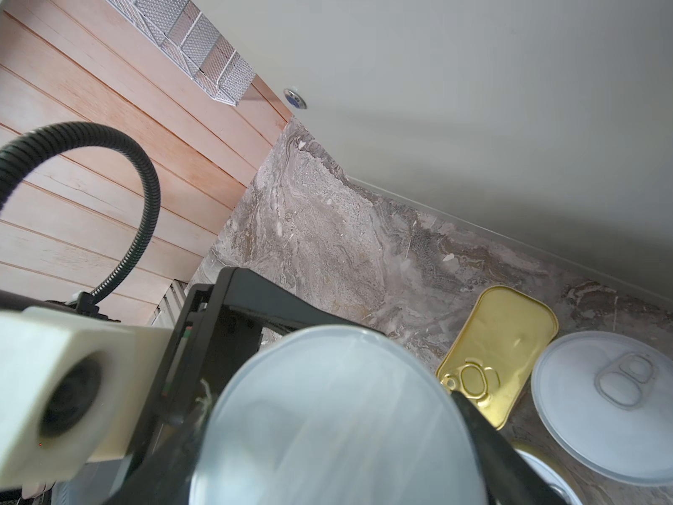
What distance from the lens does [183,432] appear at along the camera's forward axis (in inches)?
2.94

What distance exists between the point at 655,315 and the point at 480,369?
0.131 meters

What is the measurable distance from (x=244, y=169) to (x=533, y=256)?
624mm

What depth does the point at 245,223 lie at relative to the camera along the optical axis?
1.936 ft

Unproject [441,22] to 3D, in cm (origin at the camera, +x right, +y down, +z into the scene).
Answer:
(4.4, -9.1, 11.9)

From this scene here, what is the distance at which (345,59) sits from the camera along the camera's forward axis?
7.12 inches

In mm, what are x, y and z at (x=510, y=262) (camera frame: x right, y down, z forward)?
(170, 10, 282)

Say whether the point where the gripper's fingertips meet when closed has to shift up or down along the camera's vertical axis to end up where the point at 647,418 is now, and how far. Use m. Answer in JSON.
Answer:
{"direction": "down", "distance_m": 0.037}

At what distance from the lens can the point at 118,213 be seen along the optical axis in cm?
56.7

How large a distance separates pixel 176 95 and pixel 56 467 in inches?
24.87

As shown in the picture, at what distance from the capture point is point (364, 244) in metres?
0.391

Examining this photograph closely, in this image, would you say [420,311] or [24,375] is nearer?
[24,375]

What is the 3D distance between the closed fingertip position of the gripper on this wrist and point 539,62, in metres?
0.144

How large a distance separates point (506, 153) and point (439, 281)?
170 millimetres

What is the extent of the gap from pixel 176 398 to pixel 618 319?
305 mm

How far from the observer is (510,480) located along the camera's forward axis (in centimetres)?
6.3

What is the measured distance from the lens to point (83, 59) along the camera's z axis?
45.1 cm

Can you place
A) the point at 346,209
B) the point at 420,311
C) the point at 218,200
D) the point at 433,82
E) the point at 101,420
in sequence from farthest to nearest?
the point at 218,200
the point at 346,209
the point at 420,311
the point at 433,82
the point at 101,420

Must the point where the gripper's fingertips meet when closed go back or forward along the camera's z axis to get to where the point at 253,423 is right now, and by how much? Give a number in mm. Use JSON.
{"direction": "back", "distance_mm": 20}

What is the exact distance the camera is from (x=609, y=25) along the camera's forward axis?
0.288 feet

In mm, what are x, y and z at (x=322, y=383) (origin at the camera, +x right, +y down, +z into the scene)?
(-4, 33, 77)

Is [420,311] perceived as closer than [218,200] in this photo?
Yes

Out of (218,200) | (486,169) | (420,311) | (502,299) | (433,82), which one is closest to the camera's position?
(433,82)

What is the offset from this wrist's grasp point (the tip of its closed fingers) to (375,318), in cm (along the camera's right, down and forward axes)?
(5.0, 2.6, 24.8)

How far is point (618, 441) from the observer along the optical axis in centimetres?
16.5

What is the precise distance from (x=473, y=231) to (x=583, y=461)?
195mm

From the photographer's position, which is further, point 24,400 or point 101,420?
point 101,420
